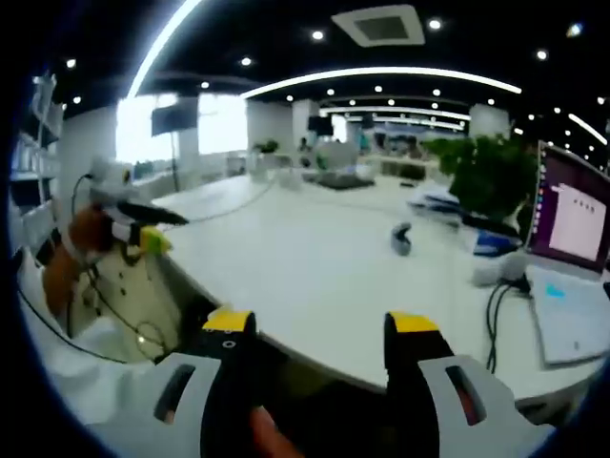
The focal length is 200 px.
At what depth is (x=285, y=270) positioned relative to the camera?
0.318 m

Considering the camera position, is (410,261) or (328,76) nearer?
(410,261)

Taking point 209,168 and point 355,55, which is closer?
point 355,55

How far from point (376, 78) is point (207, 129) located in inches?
172.33

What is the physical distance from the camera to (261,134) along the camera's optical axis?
5.227 meters

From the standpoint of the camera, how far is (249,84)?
13.080 ft

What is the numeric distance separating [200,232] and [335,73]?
4521 millimetres

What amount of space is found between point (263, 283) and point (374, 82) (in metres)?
5.793

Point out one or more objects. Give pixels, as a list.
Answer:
- laptop (572, 215)

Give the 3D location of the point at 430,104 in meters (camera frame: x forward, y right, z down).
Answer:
(4.526, 3.322, -3.453)

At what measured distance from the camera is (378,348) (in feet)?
0.586

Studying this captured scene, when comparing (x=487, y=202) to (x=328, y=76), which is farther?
(x=328, y=76)

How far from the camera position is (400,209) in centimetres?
60.4

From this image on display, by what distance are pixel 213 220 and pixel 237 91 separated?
5486 millimetres

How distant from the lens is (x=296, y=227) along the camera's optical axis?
479 millimetres

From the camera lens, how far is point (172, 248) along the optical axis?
1.209 ft

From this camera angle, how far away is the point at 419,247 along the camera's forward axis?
0.376 metres

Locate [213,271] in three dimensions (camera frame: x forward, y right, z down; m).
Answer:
(0.305, -0.176, 0.084)
